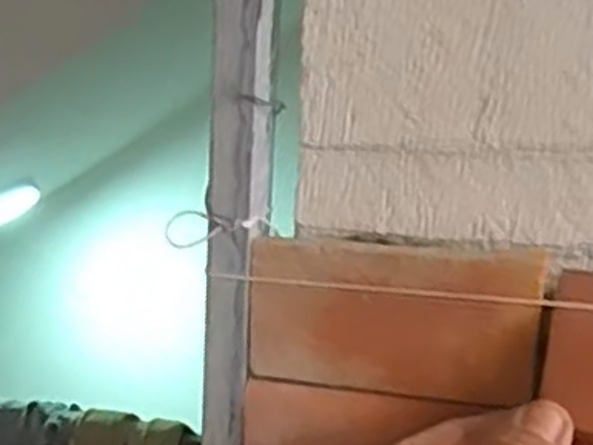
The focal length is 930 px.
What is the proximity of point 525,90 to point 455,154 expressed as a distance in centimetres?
3.5

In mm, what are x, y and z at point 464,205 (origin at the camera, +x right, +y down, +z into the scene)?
(67, -6, 392)

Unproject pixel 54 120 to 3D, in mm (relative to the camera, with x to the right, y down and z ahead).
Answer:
(-530, -223, 2033)

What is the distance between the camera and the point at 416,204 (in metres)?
0.40

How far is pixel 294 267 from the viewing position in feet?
1.27

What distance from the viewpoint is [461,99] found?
38.6cm

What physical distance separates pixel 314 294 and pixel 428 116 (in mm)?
85

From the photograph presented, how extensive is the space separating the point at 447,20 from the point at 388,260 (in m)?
0.10

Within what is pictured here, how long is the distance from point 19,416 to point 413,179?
53.67 inches

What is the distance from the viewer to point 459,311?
14.60 inches

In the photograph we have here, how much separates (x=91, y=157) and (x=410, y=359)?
1906 mm

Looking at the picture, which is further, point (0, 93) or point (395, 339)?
point (0, 93)

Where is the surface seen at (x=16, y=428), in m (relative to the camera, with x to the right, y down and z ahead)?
(-0.496, 0.365, 1.586)

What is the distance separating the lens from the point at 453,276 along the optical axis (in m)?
0.37

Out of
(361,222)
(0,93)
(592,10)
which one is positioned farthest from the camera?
(0,93)

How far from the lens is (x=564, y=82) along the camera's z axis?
375 mm

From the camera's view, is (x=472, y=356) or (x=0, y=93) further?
(x=0, y=93)

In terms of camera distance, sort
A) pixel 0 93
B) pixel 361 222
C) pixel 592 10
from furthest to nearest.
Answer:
pixel 0 93
pixel 361 222
pixel 592 10

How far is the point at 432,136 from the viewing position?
391 mm

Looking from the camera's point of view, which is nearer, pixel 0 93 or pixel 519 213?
pixel 519 213

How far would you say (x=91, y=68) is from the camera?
204.6cm

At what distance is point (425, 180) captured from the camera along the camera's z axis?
15.53 inches

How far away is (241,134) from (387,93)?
0.202 feet
